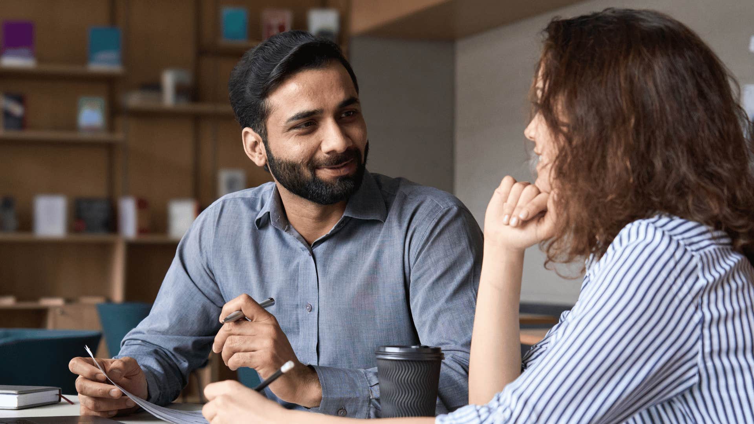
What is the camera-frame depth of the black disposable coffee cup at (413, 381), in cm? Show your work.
Edges: (408, 345), (408, 417)
Actual size parallel to the image plane ≈ 10.1 cm
Size in the image = 417 - 345 = 72 px
Focal length ≈ 780 px
Depth = focal length · actual size / size in the image = 780 · 10.1 / 72 = 109.4 cm
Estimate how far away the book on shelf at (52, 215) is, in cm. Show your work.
Edges: (50, 194), (50, 237)
Actual size parallel to the image plane ≈ 29.2 cm
Size in the image = 237 - 194 = 43 px
Depth = focal length · actual size / size in the image = 780 · 29.2 / 43 = 529.7 cm
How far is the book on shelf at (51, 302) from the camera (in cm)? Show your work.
Edges: (38, 302), (65, 301)
Actual size parallel to the image plane ≈ 18.1 cm
Size in the image = √((65 - 38)² + (302 - 301)²) = 27 px
Depth = focal length · actual size / size in the image = 780 · 18.1 / 27 = 522.9 cm
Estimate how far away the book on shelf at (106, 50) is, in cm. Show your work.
Edges: (104, 26), (104, 68)
Actual size parallel to the image plane ≈ 29.1 cm
Size in the image = 68 - 26 = 42 px
Depth = focal length · actual size / size in the image = 780 · 29.1 / 42 = 540.4 cm
